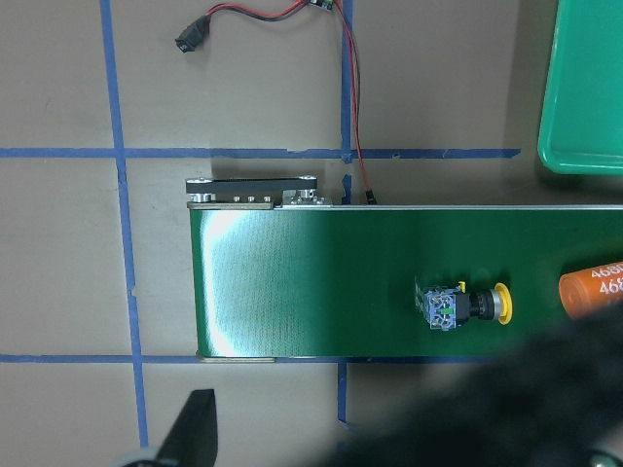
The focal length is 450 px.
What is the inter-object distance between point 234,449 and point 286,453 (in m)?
0.065

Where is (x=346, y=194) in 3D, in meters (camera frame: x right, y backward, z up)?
(0.035, -0.489, 0.045)

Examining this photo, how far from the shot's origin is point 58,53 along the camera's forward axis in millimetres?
456

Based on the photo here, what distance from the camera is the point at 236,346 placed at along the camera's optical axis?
0.447 meters

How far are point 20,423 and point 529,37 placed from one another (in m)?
0.726

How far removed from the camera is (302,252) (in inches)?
16.87

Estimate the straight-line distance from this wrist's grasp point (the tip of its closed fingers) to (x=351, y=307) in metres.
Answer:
0.281

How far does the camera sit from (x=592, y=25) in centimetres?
45.1

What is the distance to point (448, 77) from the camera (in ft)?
1.521

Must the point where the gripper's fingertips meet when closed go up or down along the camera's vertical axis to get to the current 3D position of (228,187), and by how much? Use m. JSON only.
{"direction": "up", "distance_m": 0.103}

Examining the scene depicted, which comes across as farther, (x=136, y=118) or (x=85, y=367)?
(x=85, y=367)

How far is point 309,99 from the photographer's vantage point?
46.8 cm

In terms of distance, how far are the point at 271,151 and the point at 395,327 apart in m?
0.222

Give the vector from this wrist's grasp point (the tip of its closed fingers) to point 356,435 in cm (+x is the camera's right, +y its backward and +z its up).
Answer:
(4.0, -39.4, -18.9)

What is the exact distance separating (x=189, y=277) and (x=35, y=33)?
0.293m

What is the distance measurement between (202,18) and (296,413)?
44.9 centimetres

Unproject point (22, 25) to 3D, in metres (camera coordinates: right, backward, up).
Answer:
(-0.292, -0.450, 0.211)

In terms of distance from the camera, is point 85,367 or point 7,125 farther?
point 85,367

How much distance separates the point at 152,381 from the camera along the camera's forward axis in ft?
1.764

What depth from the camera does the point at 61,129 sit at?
1.552 ft

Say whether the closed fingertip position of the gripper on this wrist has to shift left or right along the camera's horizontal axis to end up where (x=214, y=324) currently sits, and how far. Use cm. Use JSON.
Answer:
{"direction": "left", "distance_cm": 11.0}

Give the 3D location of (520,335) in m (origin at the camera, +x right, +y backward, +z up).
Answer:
(0.205, -0.449, -0.100)

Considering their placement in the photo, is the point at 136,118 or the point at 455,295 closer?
the point at 455,295

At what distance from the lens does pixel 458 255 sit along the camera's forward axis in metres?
0.429

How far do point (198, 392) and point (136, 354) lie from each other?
0.436 m

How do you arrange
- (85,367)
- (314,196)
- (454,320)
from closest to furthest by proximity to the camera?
(454,320) < (314,196) < (85,367)

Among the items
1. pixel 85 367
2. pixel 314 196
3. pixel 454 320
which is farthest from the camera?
pixel 85 367
